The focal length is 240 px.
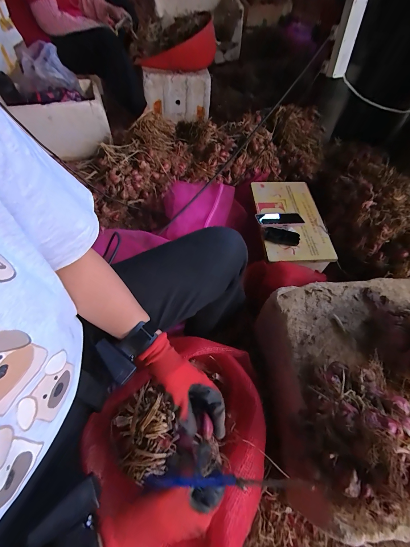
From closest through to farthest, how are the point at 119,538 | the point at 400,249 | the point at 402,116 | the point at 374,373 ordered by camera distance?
the point at 119,538, the point at 374,373, the point at 400,249, the point at 402,116

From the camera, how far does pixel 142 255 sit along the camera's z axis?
439 mm

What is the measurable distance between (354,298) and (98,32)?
1500 millimetres

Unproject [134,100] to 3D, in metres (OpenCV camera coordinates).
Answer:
(-0.383, -0.937, 1.303)

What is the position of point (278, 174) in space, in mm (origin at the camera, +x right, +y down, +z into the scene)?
(349, -474, 1146)

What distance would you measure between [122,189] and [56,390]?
891mm

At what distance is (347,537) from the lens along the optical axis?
1.219ft

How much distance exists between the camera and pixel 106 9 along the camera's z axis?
1.32 metres

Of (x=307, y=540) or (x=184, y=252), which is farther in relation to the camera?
(x=307, y=540)

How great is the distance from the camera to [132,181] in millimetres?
992

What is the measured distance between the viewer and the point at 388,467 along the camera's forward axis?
0.31 m

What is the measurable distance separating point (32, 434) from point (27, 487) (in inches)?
3.66

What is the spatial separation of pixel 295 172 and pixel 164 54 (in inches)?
42.62

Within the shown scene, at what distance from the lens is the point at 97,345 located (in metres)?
0.36

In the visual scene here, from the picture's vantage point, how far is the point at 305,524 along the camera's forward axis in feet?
1.94

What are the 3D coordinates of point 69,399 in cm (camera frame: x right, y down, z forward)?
(-17.1, 15.9, 30.2)

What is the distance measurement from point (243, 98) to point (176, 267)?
1570 mm

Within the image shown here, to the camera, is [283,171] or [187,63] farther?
[187,63]

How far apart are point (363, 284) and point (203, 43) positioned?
154.5 centimetres

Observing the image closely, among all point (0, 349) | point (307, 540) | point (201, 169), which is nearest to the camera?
point (0, 349)

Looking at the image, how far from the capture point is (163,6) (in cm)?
171.1

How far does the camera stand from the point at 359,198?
92.8cm

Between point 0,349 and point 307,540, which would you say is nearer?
point 0,349
